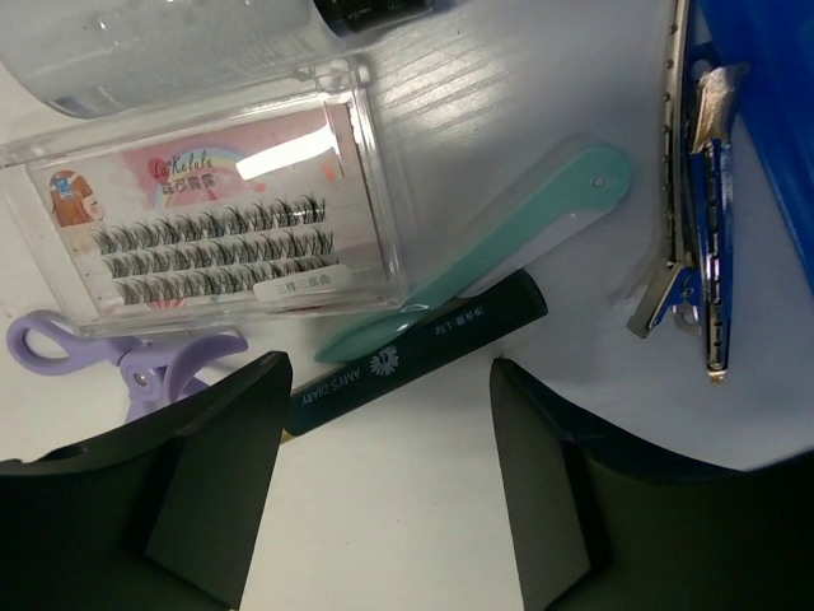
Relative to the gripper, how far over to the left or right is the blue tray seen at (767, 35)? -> Right by 7.7cm.
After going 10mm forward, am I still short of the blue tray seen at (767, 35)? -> Yes.
